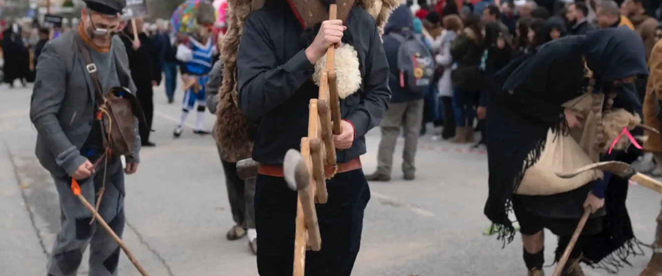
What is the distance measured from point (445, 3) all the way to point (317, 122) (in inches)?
531

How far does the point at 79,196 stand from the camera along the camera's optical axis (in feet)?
14.8

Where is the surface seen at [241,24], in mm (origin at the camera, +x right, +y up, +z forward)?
(-349, 441, 3448)

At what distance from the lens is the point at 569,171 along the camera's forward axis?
480 cm

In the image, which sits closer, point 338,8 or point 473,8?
point 338,8

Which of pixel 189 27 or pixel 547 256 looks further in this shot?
pixel 189 27

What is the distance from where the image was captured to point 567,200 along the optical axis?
483 cm

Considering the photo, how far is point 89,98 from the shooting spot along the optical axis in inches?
184

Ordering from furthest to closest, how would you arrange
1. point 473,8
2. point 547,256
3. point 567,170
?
point 473,8
point 547,256
point 567,170

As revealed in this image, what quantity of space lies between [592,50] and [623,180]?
2.91ft

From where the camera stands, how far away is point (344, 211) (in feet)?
10.8

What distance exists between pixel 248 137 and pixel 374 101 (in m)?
0.60

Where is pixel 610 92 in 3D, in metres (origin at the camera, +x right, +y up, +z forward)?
(1.49, 0.24, 4.73)

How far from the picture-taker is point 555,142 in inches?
191

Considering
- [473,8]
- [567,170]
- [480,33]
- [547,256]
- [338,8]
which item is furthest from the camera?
[473,8]

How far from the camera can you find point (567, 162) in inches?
190

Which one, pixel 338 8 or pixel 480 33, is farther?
pixel 480 33

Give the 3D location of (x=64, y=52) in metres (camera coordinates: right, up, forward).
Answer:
(-1.38, 0.44, 4.59)

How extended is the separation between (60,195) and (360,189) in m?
2.09

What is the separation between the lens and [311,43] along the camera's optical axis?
3205 millimetres

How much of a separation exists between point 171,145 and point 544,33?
622 cm

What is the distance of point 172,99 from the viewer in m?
18.9

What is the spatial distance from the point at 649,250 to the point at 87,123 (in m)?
4.05
